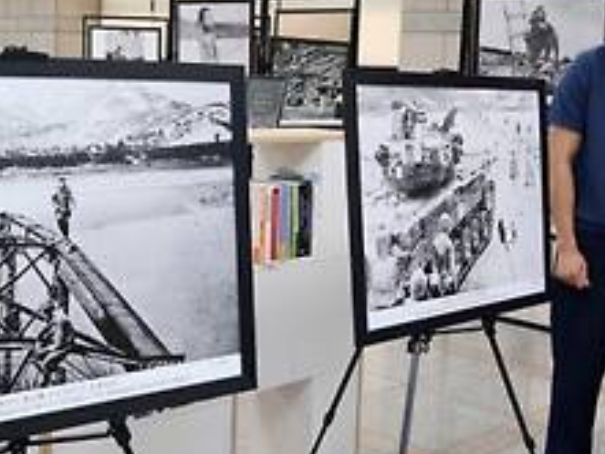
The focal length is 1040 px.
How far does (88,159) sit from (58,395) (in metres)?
0.41

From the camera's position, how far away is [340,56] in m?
7.29

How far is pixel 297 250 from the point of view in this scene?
9.99 ft

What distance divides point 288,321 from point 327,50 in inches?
175

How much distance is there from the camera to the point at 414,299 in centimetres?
245

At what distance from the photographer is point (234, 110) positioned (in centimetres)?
203

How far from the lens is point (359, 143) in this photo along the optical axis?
90.0 inches

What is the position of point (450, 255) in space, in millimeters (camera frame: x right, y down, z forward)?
(365, 72, 2553)

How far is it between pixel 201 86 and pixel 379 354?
136 inches

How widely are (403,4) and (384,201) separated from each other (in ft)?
25.7

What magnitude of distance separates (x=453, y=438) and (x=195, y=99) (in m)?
2.34

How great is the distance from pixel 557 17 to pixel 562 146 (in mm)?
3285

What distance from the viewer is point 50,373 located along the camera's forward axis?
1750 millimetres

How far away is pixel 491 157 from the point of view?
267 cm

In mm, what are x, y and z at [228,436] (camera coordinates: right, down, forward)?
(-207, 592, 2923)

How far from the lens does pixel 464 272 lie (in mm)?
2596

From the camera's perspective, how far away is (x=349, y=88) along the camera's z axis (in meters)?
2.27

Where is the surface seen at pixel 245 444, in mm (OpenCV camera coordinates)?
(-186, 709, 3368)
